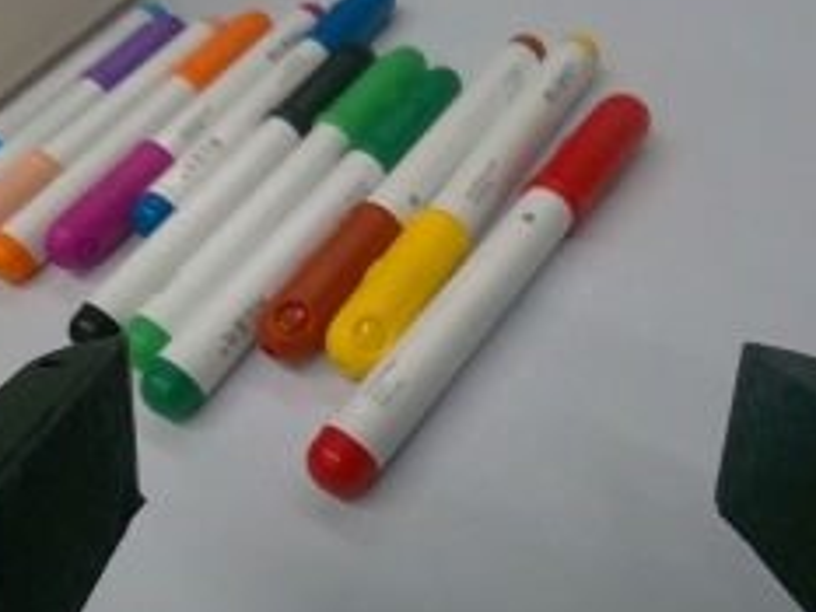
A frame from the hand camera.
Since the red cap at [583, 169] won't move, the yellow marker at [429, 253] must go to the right in the image to meet it.
In the frame, the red cap at [583, 169] relative to the red-capped marker at [355, 445] is on the right.
The way the red cap at [583, 169] must go, vertically in the frame, to land at the red-capped marker at [355, 445] is down.
In image terms, the vertical direction the red-capped marker at [355, 445] must move to reach the yellow marker at [429, 253] is up.
